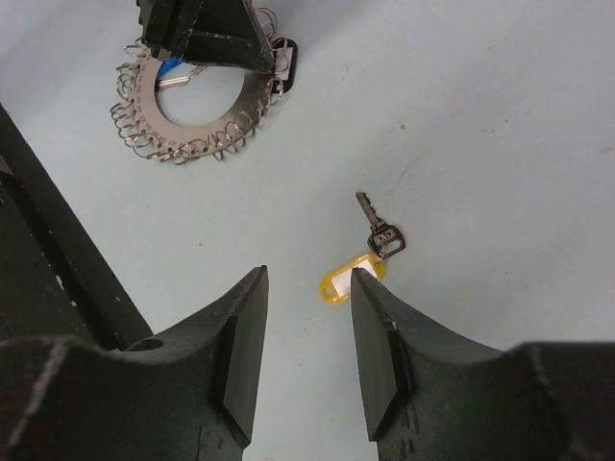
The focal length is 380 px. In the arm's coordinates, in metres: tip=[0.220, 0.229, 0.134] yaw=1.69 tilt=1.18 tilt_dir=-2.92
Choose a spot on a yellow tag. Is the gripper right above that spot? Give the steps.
Yellow tag: pixel (336, 283)
Going straight down, the gripper lands at: (350, 303)
Gap right in the image ≈ -0.008 m
Gap up in the image ≈ 0.014 m
Image right, in the arm's axes = (cos(yaw), sin(yaw)) = (cos(1.69), sin(1.69)) = (-0.119, 0.993)
Image up, in the arm's axes = (-sin(yaw), cos(yaw)) = (-0.993, -0.119)
Move = gap right × image right + gap up × image up = -0.008 × (-0.119, 0.993) + 0.014 × (-0.993, -0.119) = (-0.013, -0.010) m
Target = tip + move = (0.220, 0.229) + (-0.013, -0.010) = (0.207, 0.219) m
Distance to move = √((-0.013)² + (-0.010)²) = 0.016 m
Lined up (within 0.02 m)? 0.016 < 0.02, so yes
